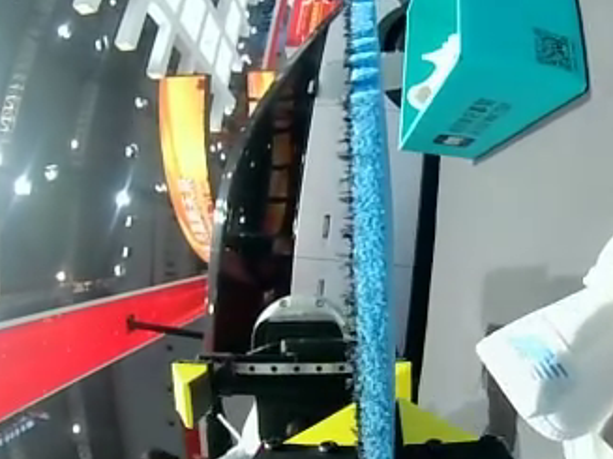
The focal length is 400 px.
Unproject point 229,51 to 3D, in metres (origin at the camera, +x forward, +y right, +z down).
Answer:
(6.638, -1.493, -3.201)

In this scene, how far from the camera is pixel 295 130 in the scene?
2.670 metres

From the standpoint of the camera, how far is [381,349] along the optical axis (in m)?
0.075

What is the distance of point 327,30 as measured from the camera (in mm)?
2669

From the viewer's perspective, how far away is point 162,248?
6401mm

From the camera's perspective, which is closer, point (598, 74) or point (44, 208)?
point (598, 74)

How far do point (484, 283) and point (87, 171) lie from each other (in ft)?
19.108

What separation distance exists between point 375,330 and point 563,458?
359 millimetres

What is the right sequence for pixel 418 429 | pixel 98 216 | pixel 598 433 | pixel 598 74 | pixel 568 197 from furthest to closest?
1. pixel 98 216
2. pixel 568 197
3. pixel 598 74
4. pixel 598 433
5. pixel 418 429

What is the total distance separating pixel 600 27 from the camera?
0.876 feet

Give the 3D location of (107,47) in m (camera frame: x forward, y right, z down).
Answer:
(5.027, -3.100, -2.723)

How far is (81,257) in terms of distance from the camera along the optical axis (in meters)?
5.144

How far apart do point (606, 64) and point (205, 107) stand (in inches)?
260.49

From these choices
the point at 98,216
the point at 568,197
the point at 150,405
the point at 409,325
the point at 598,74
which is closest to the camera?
the point at 598,74

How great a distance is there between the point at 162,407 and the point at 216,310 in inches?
176.98

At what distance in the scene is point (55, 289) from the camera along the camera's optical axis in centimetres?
464.6

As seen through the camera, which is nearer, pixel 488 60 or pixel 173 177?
pixel 488 60

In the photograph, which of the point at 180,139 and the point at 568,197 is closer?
the point at 568,197

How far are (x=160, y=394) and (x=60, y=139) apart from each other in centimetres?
427.5

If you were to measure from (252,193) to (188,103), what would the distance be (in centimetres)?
434.2

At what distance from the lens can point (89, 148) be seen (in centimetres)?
510.2

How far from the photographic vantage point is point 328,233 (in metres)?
2.584

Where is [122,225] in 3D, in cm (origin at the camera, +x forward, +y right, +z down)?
(588.5, -294.9, -10.3)
